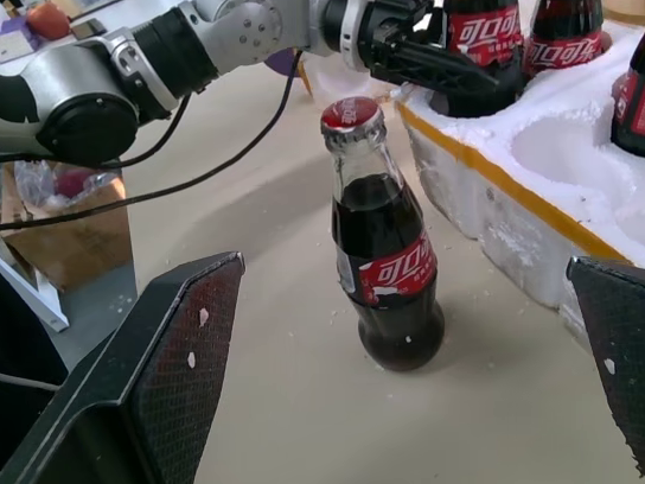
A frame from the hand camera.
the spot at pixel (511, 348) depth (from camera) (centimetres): 29.1
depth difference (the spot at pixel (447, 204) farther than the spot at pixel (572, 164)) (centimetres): 7.6
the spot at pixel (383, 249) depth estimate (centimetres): 23.2
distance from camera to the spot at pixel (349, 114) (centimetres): 21.0
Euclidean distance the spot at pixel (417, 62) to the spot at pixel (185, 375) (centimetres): 28.2
